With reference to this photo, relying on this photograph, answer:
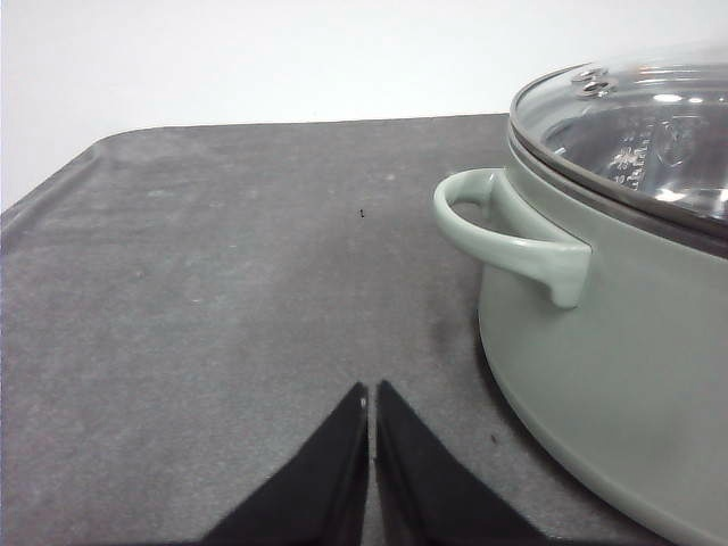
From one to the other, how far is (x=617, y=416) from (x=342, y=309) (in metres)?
0.202

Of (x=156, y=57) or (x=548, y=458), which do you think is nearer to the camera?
(x=548, y=458)

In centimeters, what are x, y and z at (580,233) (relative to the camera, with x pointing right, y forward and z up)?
(6.7, 17.1, 1.3)

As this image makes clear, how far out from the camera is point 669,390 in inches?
6.52

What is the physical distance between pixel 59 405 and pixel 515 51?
0.642 meters

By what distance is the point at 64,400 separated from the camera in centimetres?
29.2

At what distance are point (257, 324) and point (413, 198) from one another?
0.222 m

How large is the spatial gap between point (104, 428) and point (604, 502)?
0.817 feet

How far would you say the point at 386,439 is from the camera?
9.8 cm

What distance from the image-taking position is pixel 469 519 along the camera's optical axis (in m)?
0.072

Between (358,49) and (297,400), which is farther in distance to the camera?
(358,49)

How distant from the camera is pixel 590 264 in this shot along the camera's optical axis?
0.561 ft

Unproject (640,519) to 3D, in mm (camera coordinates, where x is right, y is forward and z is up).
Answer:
(100, 198, -94)

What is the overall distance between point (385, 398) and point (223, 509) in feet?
0.503

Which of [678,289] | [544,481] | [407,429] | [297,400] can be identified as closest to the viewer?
[407,429]

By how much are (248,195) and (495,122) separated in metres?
0.362

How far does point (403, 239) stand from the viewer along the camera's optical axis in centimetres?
43.4

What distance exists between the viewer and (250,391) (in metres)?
0.293

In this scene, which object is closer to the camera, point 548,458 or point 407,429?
point 407,429

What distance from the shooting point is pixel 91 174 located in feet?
1.950

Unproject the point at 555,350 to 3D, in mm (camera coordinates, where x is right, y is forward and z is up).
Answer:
(68, 201, -30)

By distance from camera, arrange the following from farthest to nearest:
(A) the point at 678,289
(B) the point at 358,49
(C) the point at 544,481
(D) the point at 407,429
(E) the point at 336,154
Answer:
(B) the point at 358,49
(E) the point at 336,154
(C) the point at 544,481
(A) the point at 678,289
(D) the point at 407,429

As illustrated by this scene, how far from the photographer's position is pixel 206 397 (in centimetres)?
29.1
